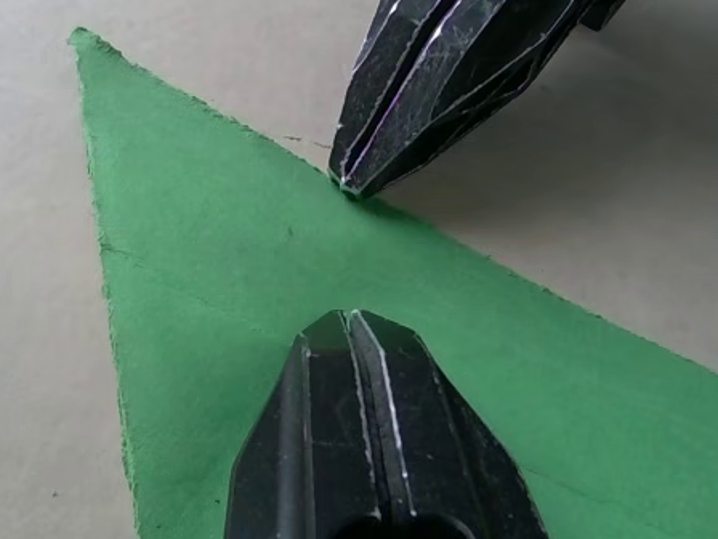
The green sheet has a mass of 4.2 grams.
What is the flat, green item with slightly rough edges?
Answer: A sheet of paper or cloth
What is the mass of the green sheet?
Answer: 4.2 grams
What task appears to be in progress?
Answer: Two black grippers appear to be handling or positioning a green sheet on a flat surface.
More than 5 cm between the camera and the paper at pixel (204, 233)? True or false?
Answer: true
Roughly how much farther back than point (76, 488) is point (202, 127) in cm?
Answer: 3.4
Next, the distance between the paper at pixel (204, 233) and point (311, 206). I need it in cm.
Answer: 2.0
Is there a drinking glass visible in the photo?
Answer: No, there is no drinking glass visible in the photo.
